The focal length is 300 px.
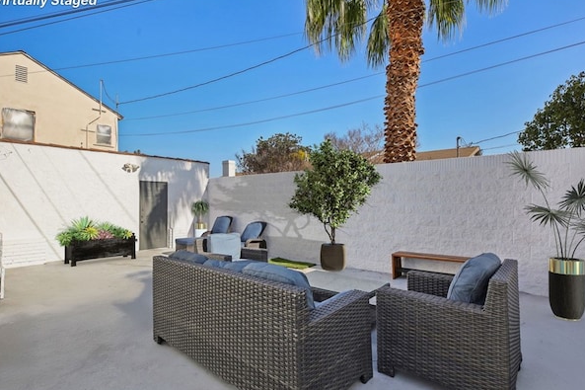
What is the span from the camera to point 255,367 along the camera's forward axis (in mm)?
1968

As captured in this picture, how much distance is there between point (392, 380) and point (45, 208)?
332 inches

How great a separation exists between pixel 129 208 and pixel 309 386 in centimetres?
846

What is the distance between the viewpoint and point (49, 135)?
11.7 metres

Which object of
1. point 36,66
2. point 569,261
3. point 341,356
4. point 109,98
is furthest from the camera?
point 109,98

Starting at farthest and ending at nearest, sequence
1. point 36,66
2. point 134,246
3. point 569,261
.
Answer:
point 36,66 > point 134,246 > point 569,261

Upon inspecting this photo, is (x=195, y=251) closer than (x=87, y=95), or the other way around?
(x=195, y=251)

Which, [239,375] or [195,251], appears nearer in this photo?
[239,375]

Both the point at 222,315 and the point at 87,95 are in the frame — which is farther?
the point at 87,95

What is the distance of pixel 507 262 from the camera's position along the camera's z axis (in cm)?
247

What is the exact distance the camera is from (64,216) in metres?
7.60

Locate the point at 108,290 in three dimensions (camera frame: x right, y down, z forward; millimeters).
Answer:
(-2895, 1505, 4770)

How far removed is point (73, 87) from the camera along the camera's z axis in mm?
12514

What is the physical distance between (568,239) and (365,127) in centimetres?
1234

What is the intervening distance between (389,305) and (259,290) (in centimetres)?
106

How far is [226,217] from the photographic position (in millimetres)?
8777

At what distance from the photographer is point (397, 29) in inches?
246

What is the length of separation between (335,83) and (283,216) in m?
8.09

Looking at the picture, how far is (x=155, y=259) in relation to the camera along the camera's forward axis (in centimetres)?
301

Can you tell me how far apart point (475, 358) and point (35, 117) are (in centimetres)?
1474

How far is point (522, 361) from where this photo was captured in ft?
8.24

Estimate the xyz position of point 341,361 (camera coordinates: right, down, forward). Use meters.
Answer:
(0.34, 1.13, 2.03)

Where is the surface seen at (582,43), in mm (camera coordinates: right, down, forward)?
(8749, -4549, 9013)
